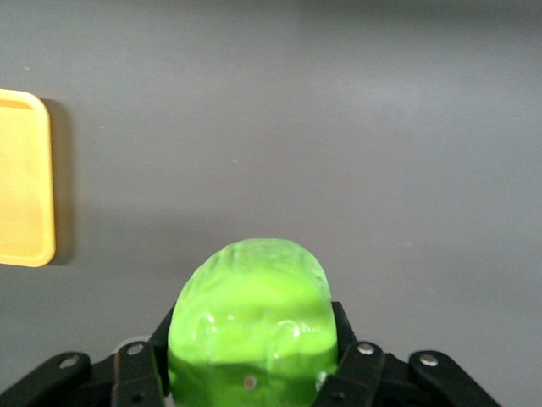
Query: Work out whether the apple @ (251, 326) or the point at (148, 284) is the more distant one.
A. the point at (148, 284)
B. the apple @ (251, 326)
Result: A. the point at (148, 284)
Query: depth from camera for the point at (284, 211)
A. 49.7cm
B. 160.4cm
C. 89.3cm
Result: A. 49.7cm
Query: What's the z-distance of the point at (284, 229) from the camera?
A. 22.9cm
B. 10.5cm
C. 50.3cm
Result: C. 50.3cm
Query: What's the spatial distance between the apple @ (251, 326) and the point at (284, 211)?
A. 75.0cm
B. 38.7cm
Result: B. 38.7cm
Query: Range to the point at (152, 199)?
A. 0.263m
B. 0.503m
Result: B. 0.503m
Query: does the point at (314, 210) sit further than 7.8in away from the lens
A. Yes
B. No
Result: A. Yes
